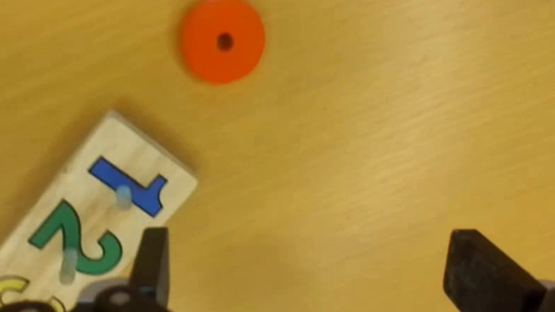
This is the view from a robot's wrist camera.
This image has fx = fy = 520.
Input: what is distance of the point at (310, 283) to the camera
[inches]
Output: Approximately 11.9 inches.
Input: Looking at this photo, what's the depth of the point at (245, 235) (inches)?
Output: Approximately 10.9 inches.
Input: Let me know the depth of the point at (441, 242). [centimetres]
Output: Approximately 31.6 centimetres.
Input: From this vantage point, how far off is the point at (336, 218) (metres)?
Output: Approximately 0.288 metres.
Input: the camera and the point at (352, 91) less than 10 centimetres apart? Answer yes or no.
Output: No.
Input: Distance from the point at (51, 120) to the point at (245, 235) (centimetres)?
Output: Approximately 11.5 centimetres.
